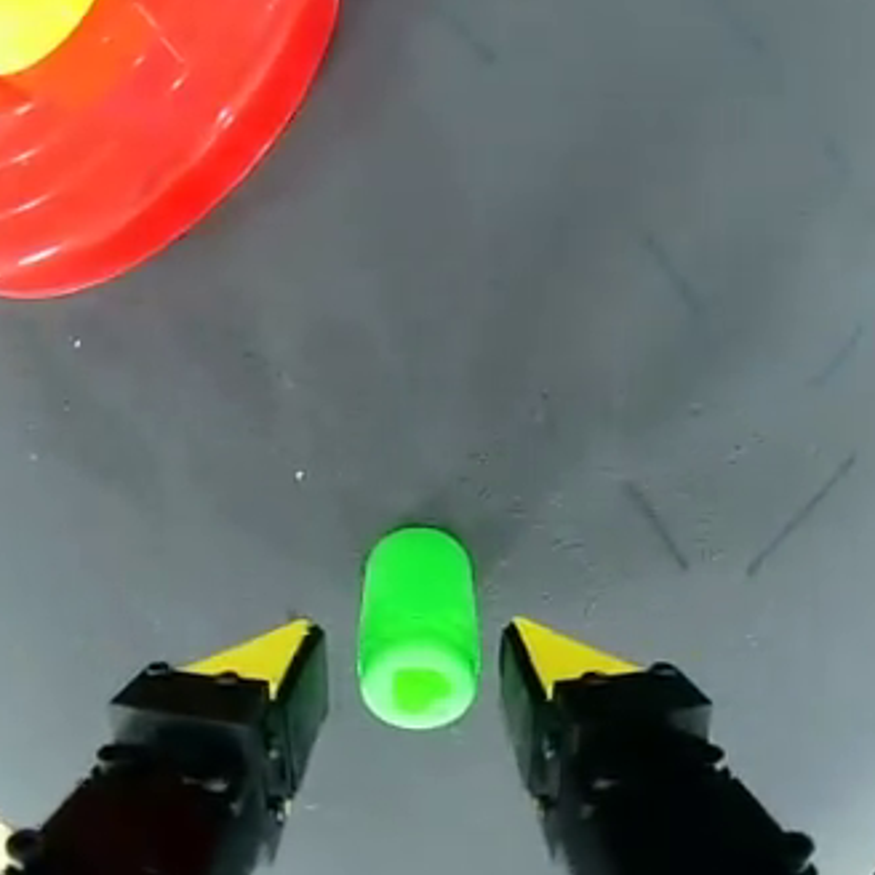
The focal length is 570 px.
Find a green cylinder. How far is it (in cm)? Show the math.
Position in the image: (417, 596)
Edges: (361, 629), (476, 629)
Size in the image = 476 - 361 = 115 px
Real size: about 2.3 cm
Depth = focal length * real size / size in the image = 570 * 2.3 / 115 = 11.4 cm
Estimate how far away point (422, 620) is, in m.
0.10
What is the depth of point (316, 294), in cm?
13.8
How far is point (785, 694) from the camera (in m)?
0.16
